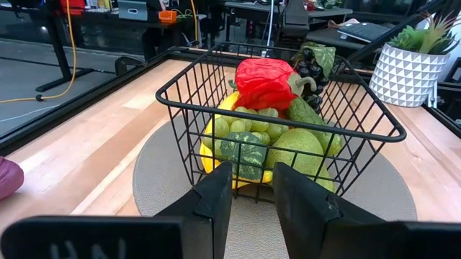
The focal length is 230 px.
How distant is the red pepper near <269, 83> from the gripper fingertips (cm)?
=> 21.0cm.
